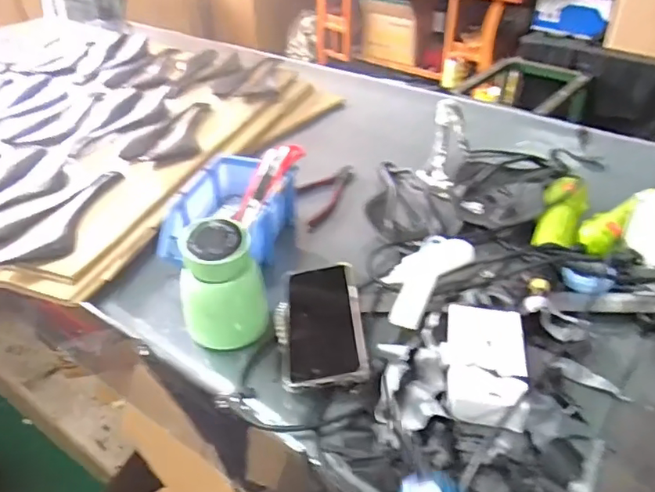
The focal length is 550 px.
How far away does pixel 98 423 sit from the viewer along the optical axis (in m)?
1.28

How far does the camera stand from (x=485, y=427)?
18.39 inches

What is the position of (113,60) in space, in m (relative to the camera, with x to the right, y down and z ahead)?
(-0.482, -0.417, 1.225)

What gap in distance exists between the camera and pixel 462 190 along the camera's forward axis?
74.3 cm

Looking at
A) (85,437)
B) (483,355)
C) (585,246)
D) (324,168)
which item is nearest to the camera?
(483,355)

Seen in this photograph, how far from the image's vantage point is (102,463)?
4.101 ft

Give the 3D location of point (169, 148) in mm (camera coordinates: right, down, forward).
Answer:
(-246, -152, 846)

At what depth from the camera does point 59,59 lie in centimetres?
119.6

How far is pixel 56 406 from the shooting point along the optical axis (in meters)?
1.41

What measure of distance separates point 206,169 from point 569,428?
0.52 metres

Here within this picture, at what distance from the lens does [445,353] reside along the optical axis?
0.54 meters

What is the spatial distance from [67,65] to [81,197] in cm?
59.5

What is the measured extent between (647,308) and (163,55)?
1092 mm

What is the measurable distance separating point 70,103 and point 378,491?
90.7 cm

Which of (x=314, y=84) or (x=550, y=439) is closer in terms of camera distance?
(x=550, y=439)

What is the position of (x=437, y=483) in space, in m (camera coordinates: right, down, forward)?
(0.035, 0.075, 0.173)

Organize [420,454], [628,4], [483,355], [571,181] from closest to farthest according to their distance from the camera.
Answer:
1. [420,454]
2. [483,355]
3. [571,181]
4. [628,4]

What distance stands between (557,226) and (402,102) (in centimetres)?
55.0

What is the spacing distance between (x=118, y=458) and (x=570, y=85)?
229.9 centimetres

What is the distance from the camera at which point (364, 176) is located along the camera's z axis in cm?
85.0

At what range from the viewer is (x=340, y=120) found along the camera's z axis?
1.05 meters

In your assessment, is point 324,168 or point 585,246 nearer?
point 585,246
